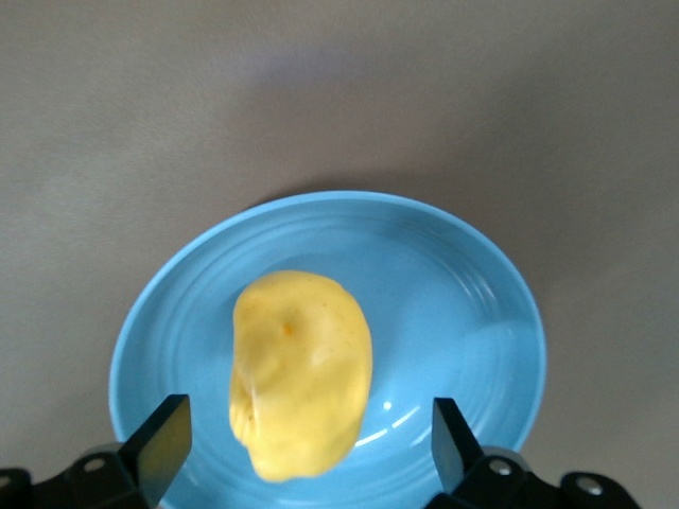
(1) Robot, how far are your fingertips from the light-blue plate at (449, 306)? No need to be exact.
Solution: ~8 cm
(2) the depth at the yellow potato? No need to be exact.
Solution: ~16 cm
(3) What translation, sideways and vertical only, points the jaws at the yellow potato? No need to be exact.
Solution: left: 0 cm, then up: 2 cm
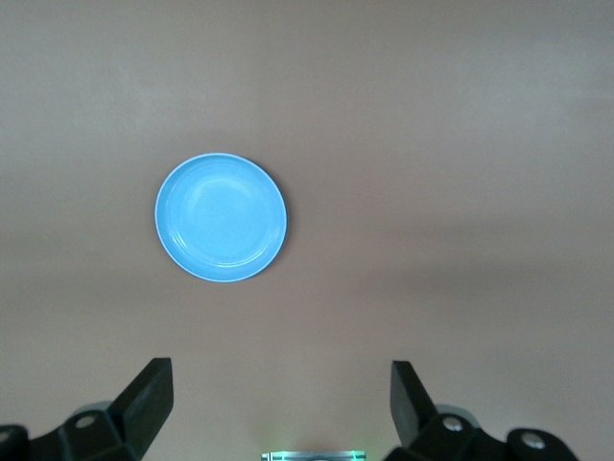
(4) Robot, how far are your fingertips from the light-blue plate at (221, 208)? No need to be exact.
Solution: ~45 cm
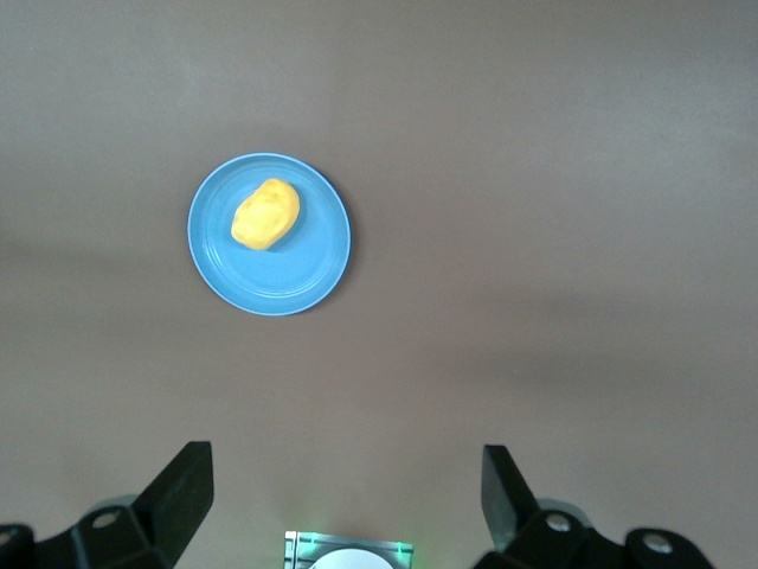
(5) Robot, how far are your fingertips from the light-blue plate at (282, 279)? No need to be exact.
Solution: ~45 cm
